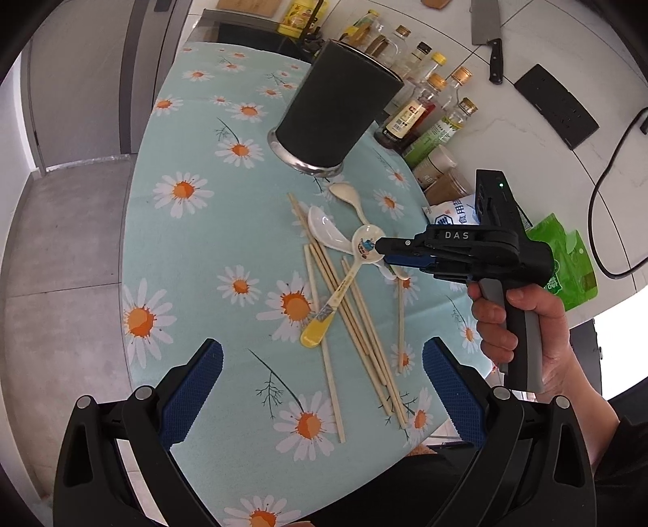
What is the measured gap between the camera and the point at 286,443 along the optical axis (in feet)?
0.53

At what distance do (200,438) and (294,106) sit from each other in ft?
1.14

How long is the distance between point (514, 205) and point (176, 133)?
37.6 centimetres

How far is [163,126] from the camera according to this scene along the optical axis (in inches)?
8.96

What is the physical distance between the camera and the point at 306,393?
0.624ft

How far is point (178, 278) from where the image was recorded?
7.02 inches

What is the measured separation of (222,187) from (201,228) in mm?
57

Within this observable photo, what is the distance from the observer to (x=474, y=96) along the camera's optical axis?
358 millimetres

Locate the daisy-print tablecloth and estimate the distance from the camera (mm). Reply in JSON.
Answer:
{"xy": [195, 243], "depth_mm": 197}

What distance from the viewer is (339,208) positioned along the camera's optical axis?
307mm

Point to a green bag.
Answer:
(566, 258)

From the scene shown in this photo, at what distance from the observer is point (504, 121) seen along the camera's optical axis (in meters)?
0.32

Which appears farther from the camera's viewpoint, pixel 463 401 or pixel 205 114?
pixel 205 114

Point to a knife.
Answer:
(486, 28)

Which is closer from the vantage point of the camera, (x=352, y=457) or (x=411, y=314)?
(x=352, y=457)

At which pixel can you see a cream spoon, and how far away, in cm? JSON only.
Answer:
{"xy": [346, 195], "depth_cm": 30.6}

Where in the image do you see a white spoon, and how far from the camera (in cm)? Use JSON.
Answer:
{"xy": [324, 227], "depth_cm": 25.5}

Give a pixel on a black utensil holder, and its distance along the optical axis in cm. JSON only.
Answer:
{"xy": [335, 110], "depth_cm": 23.5}

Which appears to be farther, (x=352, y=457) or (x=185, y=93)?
(x=185, y=93)

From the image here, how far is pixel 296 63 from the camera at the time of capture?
51.6 centimetres

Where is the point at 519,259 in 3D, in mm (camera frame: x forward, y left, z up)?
(156, -154, 9)

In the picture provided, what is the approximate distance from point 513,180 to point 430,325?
31.8 centimetres

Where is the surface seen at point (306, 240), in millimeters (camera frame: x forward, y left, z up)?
(260, 20, 32)
